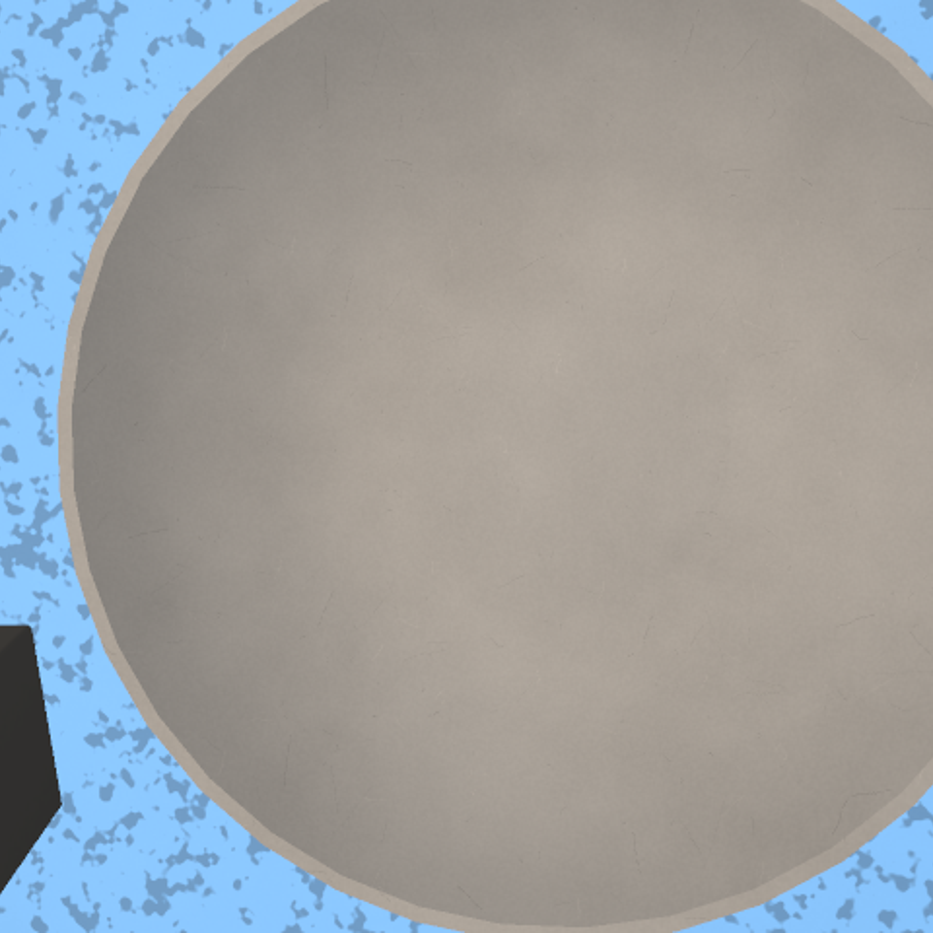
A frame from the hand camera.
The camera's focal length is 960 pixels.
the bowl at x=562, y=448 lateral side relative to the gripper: Right
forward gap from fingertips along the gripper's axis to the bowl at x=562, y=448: 11 cm
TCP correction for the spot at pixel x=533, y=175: Right 1 cm; up 6 cm
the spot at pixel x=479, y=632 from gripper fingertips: 11 cm
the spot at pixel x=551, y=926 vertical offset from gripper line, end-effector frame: Down 7 cm
